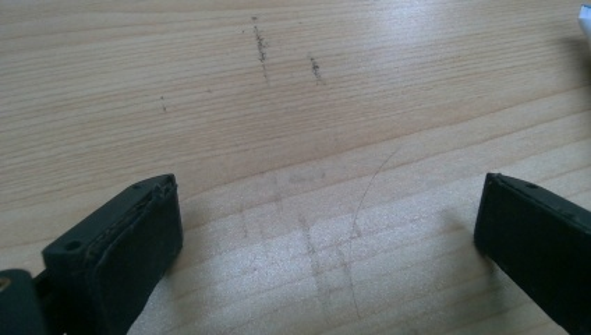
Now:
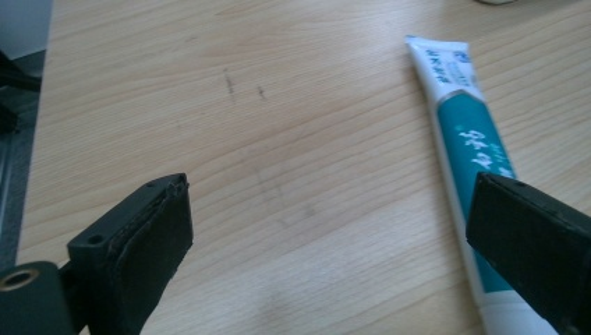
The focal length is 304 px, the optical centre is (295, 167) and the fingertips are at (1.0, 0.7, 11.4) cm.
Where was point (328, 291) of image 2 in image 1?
out of view
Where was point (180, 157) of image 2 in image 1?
[161, 169]
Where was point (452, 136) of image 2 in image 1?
out of view
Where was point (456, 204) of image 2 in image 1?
out of view
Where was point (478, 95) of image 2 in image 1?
out of view
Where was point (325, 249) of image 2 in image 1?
out of view
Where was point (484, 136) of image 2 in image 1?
out of view
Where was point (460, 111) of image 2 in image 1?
out of view
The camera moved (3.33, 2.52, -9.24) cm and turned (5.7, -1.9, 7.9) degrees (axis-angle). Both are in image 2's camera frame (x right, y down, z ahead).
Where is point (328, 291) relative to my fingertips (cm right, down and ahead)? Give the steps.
In image 1: out of view, so can't triangulate
Depth ≈ 14.8 cm
Right of the camera = (x − centre x) × depth ÷ focal length = (328 − 295) × 14.8 ÷ 304 = 1.6 cm
Down from the camera = (y − centre y) × depth ÷ focal length = (291 − 167) × 14.8 ÷ 304 = 6.0 cm
From the fingertips = (right, down, depth) − fingertips = (1.6, 6.0, 14.8) − (1.0, 0.7, 11.4) = (0.6, 5.3, 3.4) cm
Would closing now pinch that exact spot? no
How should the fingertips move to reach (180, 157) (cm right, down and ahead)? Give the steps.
In image 1: (161, 169)
Lens distortion: small
Without the rotation = (161, 169) rotated by (-5.7, 1.9, -7.9) degrees = (175, 217)
Shift in y = 217 − 157 = 60 px
Pixels from centre = 217 − 167 = 50 px
Depth = (focal length × move down − pixels from centre × move ahead) ÷ shift = (304 × 2.52 − 50 × (-9.24)) ÷ 60 = (766.08 − (-462)) ÷ 60 = 1228.08 ÷ 60 = 20.5 cm
Right of the camera = (x − centre x) × depth ÷ focal length = (180 − 295) × 20.5 ÷ 304 = -7.8 cm
Down from the camera = (y − centre y) × depth ÷ focal length = (157 − 167) × 20.5 ÷ 304 = -0.7 cm
From the fingertips = (right, down, depth) − fingertips = (-7.8, -0.7, 20.5) − (1.0, 0.7, 11.4) = (-8.8, -1.4, 9.1) cm
Would closing now pinch that exact spot? no
